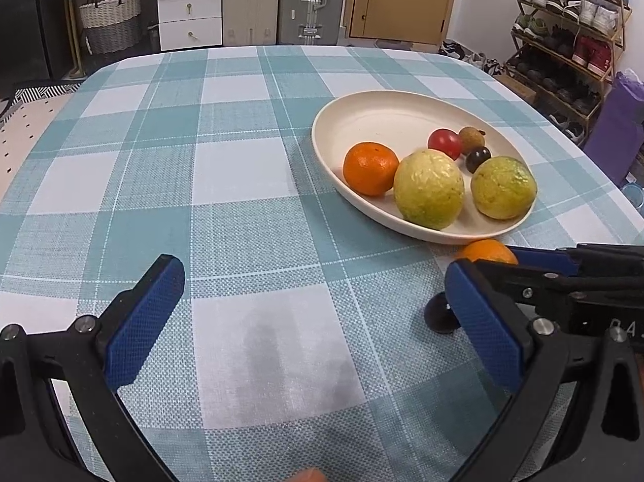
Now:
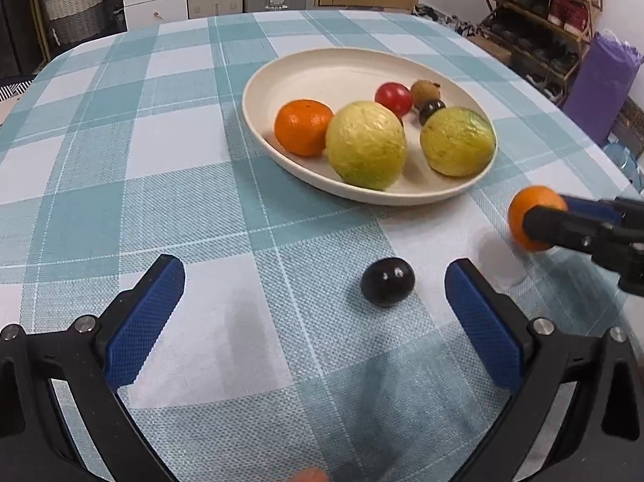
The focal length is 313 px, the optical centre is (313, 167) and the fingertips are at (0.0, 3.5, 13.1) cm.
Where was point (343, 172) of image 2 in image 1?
[411, 213]
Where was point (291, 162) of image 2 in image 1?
[364, 201]
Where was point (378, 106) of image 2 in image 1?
[442, 154]
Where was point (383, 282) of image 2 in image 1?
[443, 312]
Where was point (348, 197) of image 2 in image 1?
[411, 235]
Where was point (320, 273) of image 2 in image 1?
[388, 304]
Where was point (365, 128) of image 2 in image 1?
[433, 176]
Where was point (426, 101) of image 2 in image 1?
[472, 147]
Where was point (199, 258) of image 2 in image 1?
[275, 287]
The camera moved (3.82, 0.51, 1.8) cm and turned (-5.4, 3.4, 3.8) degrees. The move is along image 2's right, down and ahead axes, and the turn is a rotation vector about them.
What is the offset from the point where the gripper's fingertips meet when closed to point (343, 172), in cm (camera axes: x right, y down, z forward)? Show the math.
In image 1: (411, 213)
Lens distortion: too large to triangulate
Depth by eye ≈ 20.4 cm
Right of the camera = (x − centre x) × depth ÷ focal length = (343 − 313) × 20.4 ÷ 313 = 2.0 cm
Down from the camera = (y − centre y) × depth ÷ focal length = (172 − 167) × 20.4 ÷ 313 = 0.3 cm
From the fingertips = (right, down, depth) − fingertips = (2.0, 0.3, 20.4) − (0.0, 3.5, 13.1) = (2.0, -3.2, 7.3) cm
Between the fingers? no
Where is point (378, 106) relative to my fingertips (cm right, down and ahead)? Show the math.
In image 1: (442, 154)
Lens distortion: too large to triangulate
Depth by eye ≈ 20.4 cm
Right of the camera = (x − centre x) × depth ÷ focal length = (378 − 313) × 20.4 ÷ 313 = 4.2 cm
Down from the camera = (y − centre y) × depth ÷ focal length = (106 − 167) × 20.4 ÷ 313 = -4.0 cm
From the fingertips = (right, down, depth) − fingertips = (4.2, -4.0, 20.4) − (0.0, 3.5, 13.1) = (4.2, -7.5, 7.3) cm
Between the fingers? no
